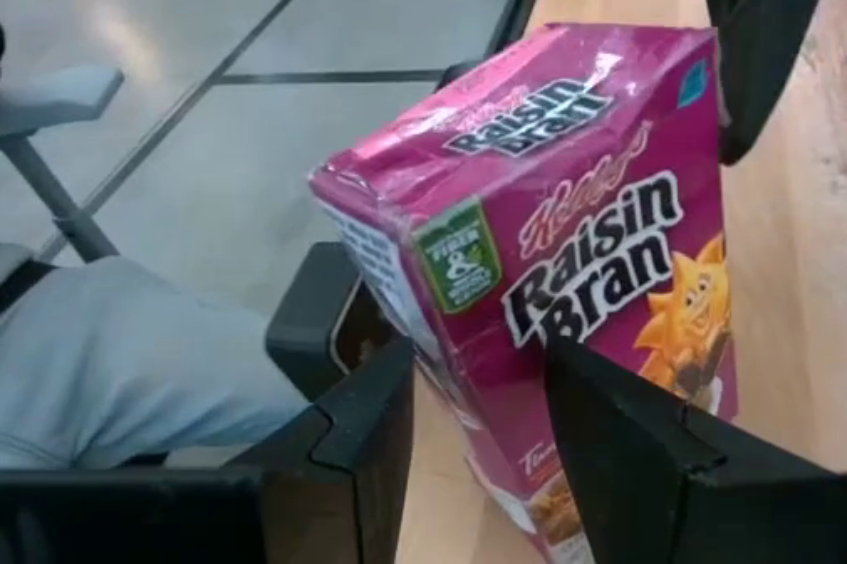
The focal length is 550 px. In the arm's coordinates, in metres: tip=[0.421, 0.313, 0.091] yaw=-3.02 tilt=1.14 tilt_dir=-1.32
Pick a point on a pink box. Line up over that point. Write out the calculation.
Pink box: at (520, 205)
Going straight down, the gripper lands at: (479, 358)
Offset right in the image ≈ 0.014 m
Offset up in the image ≈ 0.009 m
Image right, in the arm's axes = (cos(yaw), sin(yaw)) = (cos(-3.02), sin(-3.02)) = (-0.993, -0.121)
Image up, in the arm's axes = (-sin(yaw), cos(yaw)) = (0.121, -0.993)
Move = offset right × image right + offset up × image up = 0.014 × (-0.993, -0.121) + 0.009 × (0.121, -0.993) = (-0.013, -0.011) m
New position = tip + move = (0.421, 0.313) + (-0.013, -0.011) = (0.408, 0.302) m
Distance to move = √((-0.013)² + (-0.011)²) = 0.017 m
Lined up already (within 0.02 m)? 0.017 < 0.02, so yes
